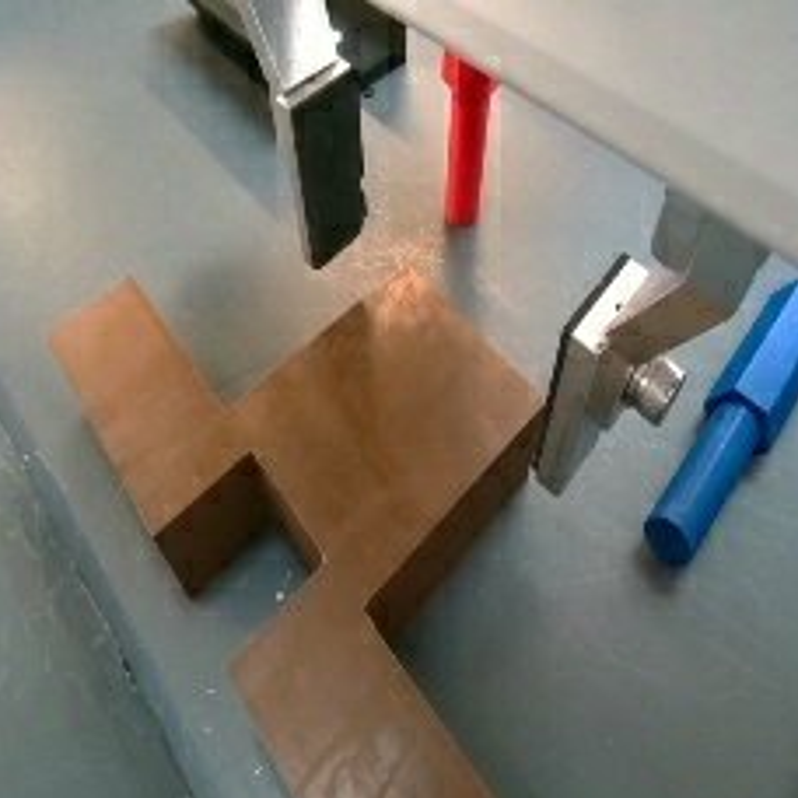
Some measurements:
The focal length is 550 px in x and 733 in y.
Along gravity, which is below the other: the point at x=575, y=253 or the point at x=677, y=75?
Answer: point at x=575, y=253
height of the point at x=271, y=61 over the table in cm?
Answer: 8.2
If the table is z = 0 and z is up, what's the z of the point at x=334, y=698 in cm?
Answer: 3.0
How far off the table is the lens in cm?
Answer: 15.4
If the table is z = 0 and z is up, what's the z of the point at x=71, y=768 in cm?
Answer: 2.2
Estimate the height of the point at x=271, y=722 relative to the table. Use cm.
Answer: 3.1
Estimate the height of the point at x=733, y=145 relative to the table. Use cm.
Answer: 12.0
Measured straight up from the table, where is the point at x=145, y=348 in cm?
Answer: 3.0
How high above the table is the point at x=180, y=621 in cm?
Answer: 0.0
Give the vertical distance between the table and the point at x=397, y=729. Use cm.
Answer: 3.1
